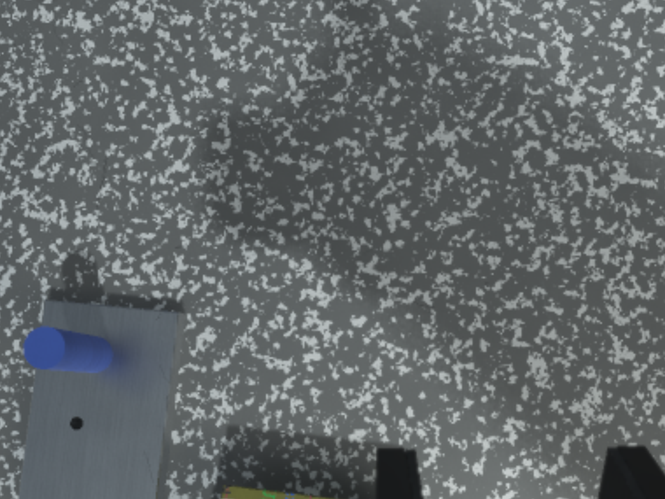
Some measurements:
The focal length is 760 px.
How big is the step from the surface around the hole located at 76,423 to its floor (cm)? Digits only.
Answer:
0.7
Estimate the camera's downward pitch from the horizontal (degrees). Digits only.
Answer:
78
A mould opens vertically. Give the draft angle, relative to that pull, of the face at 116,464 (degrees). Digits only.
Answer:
90
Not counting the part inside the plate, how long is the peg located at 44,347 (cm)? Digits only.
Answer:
3.9
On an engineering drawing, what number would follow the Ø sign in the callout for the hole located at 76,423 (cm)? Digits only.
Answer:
0.5
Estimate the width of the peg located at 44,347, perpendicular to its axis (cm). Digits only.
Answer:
1.3
